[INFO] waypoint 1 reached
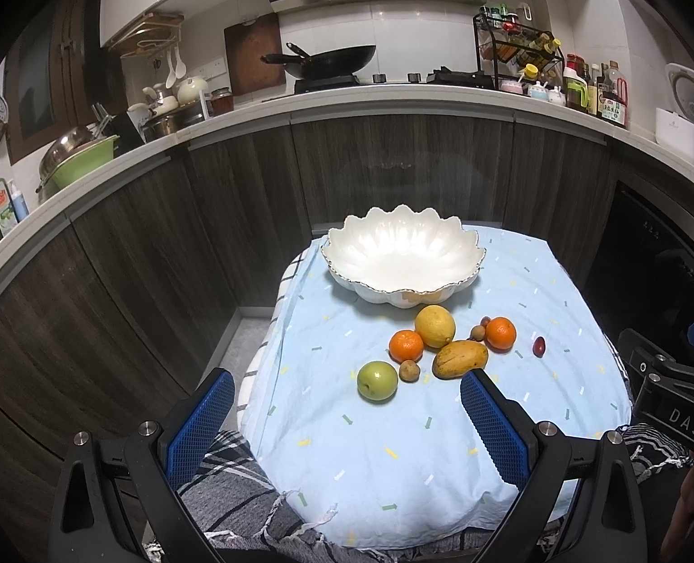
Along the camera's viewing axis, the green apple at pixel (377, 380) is 29.8 cm out.
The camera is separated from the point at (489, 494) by 19.4 cm.
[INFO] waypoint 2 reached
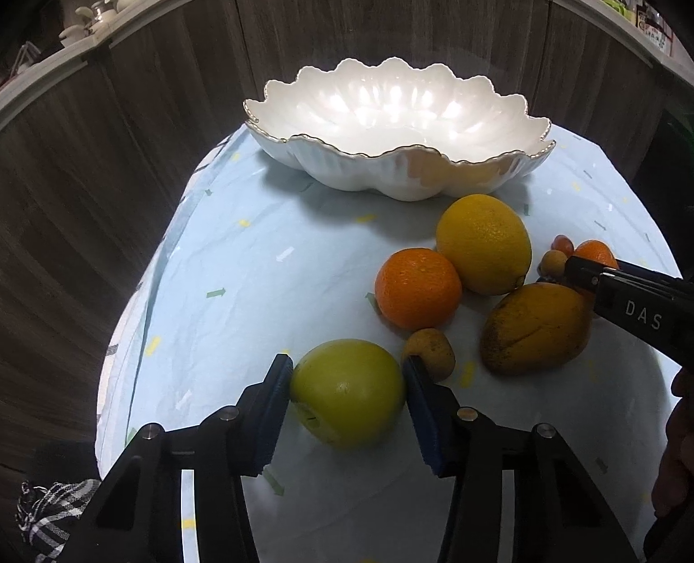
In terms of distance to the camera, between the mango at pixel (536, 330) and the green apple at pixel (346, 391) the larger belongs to the mango.
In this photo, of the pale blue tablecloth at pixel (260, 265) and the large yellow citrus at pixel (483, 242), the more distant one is the pale blue tablecloth.
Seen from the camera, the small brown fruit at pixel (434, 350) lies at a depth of 12.0 cm.
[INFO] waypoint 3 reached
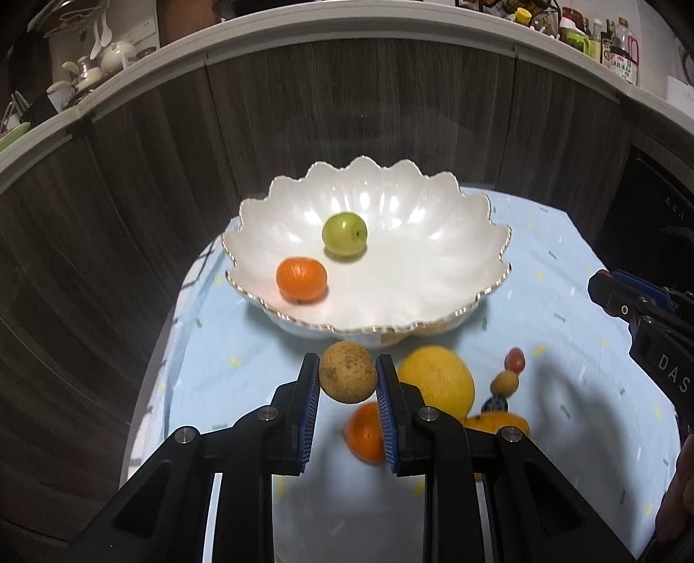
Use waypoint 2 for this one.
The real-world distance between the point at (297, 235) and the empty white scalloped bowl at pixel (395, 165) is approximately 8.5 cm.
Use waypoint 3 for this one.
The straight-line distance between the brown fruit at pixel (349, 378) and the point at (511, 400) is 17.0 cm.
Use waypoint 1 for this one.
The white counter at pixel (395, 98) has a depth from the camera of 54.6 cm.
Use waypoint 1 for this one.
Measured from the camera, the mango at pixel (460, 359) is 31.5 cm away.
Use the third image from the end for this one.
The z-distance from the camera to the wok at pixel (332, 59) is 65.5 cm.
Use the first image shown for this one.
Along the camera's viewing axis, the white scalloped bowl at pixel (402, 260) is 53.3 cm out.
